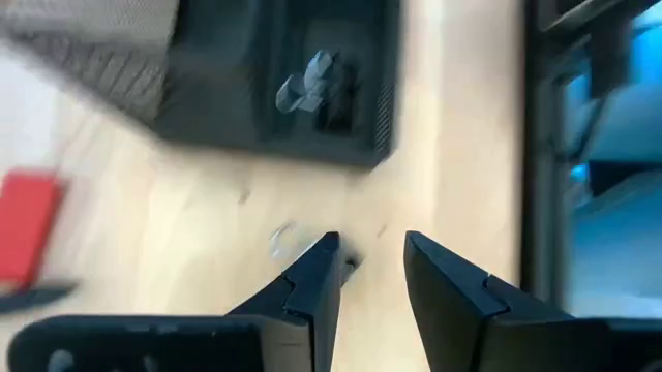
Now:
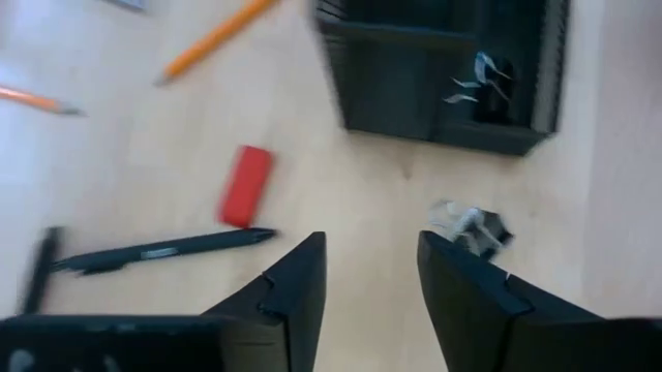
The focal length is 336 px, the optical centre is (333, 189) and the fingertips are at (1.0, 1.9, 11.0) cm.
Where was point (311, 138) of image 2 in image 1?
[117, 152]
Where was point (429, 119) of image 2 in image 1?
[267, 129]
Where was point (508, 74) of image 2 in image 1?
[351, 75]
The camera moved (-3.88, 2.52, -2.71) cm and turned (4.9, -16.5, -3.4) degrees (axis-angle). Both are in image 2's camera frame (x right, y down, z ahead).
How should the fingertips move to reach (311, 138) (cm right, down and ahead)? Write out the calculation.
Same point in image 1: (117, 152)
Lens distortion: small
With the camera's turn undone = (117, 152) rotated by (-4.9, 16.5, 3.4) degrees = (237, 175)
Shift in x = 237 - 311 = -74 px
Pixels from centre = 237 - 333 = -96 px
Depth = (focal length * move right - pixels from centre * move ahead) / shift = (336 * (-3.88) - (-96) * (-2.71)) / (-74) = (-1303.68 - 260.16) / (-74) = -1563.84 / (-74) = 21.1 cm
Right of the camera = (x - centre x) * depth / focal length = (311 - 333) * 21.1 / 336 = -1.4 cm
Down from the camera = (y - centre y) * depth / focal length = (138 - 189) * 21.1 / 336 = -3.2 cm
Offset = (right, down, depth) - fingertips = (-1.4, -3.2, 21.1) - (1.0, 1.9, 11.0) = (-2.4, -5.1, 10.1) cm
Is that point where the fingertips would close? no
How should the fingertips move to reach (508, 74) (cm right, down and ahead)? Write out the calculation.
Same point in image 1: (351, 75)
Lens distortion: small
With the camera's turn undone = (351, 75) rotated by (-4.9, 16.5, 3.4) degrees = (457, 105)
Shift in x = 457 - 508 = -51 px
Pixels from centre = 457 - 333 = 124 px
Depth = (focal length * move right - pixels from centre * move ahead) / shift = (336 * (-3.88) - 124 * (-2.71)) / (-51) = (-1303.68 - (-336.04)) / (-51) = -967.64 / (-51) = 19.0 cm
Right of the camera = (x - centre x) * depth / focal length = (508 - 333) * 19.0 / 336 = 9.9 cm
Down from the camera = (y - centre y) * depth / focal length = (74 - 189) * 19.0 / 336 = -6.5 cm
Offset = (right, down, depth) - fingertips = (9.9, -6.5, 19.0) - (1.0, 1.9, 11.0) = (8.9, -8.4, 8.0) cm
Is that point where the fingertips would close? no
